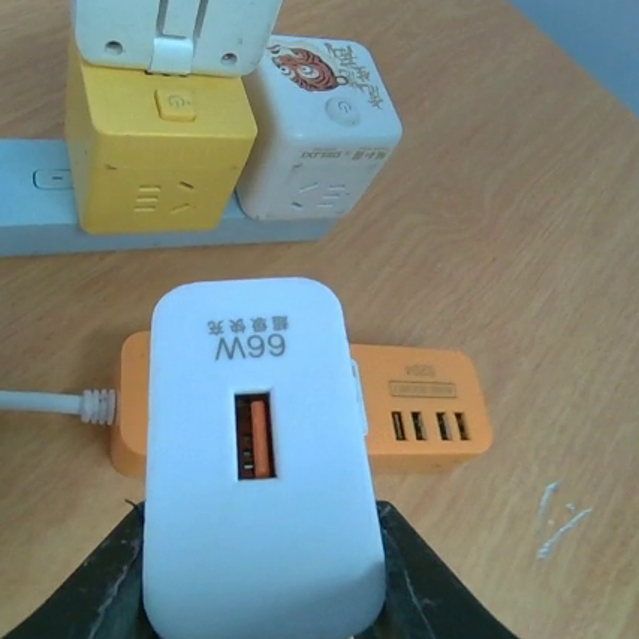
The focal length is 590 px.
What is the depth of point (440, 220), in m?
0.351
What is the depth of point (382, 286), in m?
0.313
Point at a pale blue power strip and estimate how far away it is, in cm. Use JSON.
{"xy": [15, 187], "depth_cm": 23.7}
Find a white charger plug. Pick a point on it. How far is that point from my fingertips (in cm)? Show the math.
Where the fingertips would meet: at (265, 536), depth ≈ 9.5 cm
White charger plug: at (264, 539), depth ≈ 7.0 cm
Ahead = object depth - fingertip depth = 7.0 - 9.5 = -2.5 cm
Right of the fingertips ≈ 0.0 cm
Down from the fingertips ≈ -0.9 cm
Total distance = √(ahead² + right² + down²) = √((-2.5)² + 0.0² + (-0.9)²) = 2.7 cm
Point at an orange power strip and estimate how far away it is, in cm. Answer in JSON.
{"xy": [427, 416], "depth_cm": 24.7}
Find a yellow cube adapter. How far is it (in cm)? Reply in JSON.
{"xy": [157, 142], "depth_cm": 19.9}
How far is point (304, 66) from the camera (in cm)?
23.5
